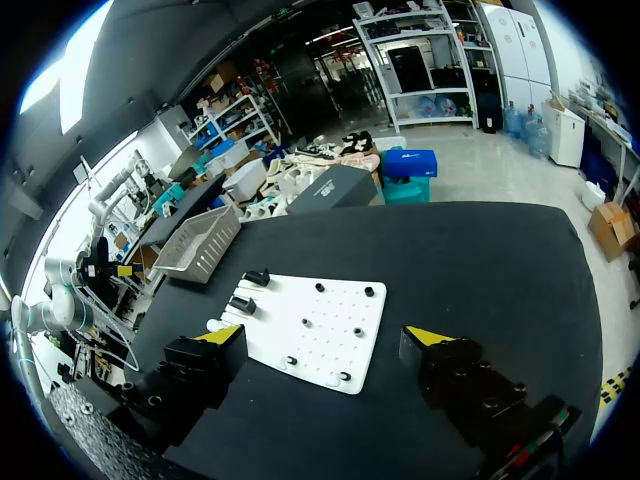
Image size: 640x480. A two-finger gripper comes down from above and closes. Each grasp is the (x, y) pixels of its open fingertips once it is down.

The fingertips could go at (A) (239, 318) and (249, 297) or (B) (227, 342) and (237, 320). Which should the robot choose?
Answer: A

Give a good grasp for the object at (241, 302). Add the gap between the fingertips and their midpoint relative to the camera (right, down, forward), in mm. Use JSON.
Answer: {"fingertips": [[246, 291], [247, 327]], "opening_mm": 82, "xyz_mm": [-140, 104, 355]}

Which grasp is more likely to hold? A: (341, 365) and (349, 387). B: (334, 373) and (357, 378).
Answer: A

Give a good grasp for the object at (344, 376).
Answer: [[342, 386], [348, 366]]

